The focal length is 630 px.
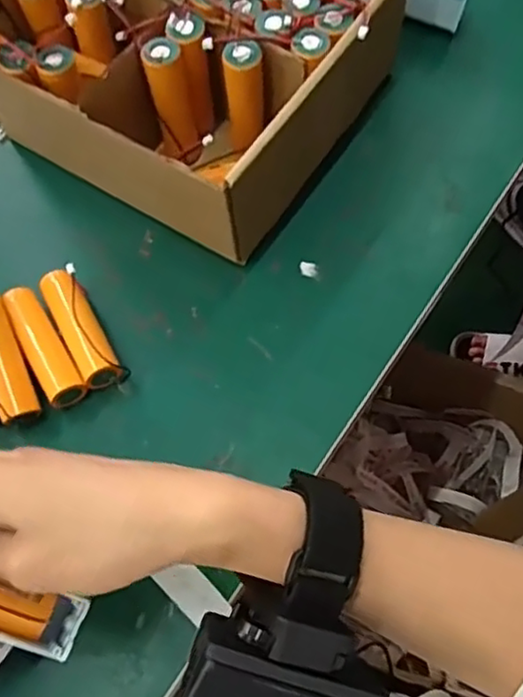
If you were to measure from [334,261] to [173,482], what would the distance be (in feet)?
0.72

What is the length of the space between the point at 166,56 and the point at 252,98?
0.172ft

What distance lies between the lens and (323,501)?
0.23m

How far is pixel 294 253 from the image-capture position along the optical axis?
402 millimetres

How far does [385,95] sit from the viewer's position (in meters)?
0.45

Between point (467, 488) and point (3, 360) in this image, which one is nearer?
point (3, 360)

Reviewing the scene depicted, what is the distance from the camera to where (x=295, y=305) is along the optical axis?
38.8 centimetres

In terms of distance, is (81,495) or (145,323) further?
(145,323)

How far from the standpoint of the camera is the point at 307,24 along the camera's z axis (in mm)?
378

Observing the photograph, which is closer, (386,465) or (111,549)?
(111,549)

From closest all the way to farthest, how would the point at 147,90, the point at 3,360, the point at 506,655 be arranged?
the point at 506,655, the point at 3,360, the point at 147,90

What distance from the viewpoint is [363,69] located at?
1.345 ft

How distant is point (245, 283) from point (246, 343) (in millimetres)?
39

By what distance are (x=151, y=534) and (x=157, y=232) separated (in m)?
0.24

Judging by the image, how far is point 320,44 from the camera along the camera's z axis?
0.37m

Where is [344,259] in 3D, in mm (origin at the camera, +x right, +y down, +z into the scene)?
(52, -52, 399)

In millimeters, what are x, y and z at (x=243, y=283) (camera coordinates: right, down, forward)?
(-11, -37, 394)

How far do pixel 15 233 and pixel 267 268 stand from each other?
16.2 cm

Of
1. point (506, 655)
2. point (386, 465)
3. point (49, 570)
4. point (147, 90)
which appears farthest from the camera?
point (386, 465)

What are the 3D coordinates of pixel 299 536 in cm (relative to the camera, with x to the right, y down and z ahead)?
(1.4, 6.8, 22.1)

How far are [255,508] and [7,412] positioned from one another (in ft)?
0.62

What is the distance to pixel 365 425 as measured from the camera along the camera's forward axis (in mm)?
845

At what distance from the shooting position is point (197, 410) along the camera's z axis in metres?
0.36
